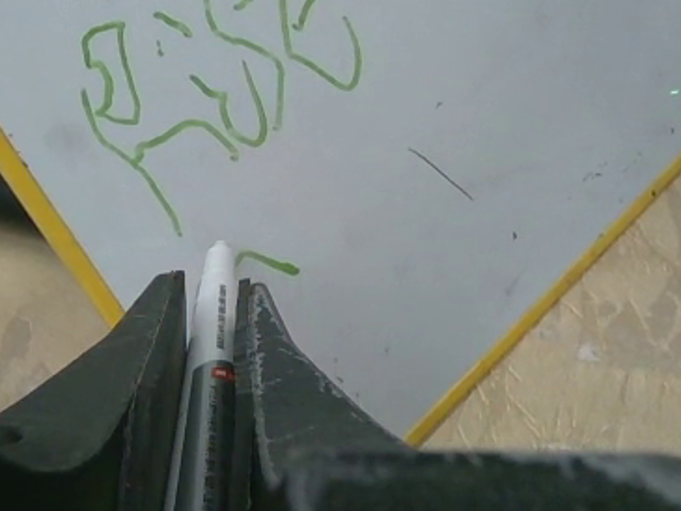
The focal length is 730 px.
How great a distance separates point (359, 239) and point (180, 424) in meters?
0.12

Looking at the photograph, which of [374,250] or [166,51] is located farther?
[374,250]

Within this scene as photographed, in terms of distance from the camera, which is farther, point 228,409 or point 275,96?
point 275,96

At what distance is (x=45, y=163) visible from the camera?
16.9 centimetres

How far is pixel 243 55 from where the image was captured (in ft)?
0.64

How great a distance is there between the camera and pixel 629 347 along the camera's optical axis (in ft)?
0.92

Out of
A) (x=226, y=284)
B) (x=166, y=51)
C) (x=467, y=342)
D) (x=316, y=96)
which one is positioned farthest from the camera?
(x=467, y=342)

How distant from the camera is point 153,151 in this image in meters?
0.18

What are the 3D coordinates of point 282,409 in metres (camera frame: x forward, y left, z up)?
(0.087, 0.007, -0.018)

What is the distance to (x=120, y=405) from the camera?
8.4 cm

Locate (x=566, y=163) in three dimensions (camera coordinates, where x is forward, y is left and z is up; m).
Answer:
(0.271, -0.081, 0.034)

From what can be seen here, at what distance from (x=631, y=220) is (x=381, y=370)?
0.14 meters

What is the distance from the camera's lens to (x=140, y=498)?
82mm

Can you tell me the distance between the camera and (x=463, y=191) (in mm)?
243

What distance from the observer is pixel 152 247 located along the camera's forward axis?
0.19 meters

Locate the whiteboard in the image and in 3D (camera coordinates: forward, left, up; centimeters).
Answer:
[463, 90], at (23.8, -4.0, 5.4)

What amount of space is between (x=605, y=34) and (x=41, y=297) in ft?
0.83

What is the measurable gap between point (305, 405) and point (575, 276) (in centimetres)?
22.5
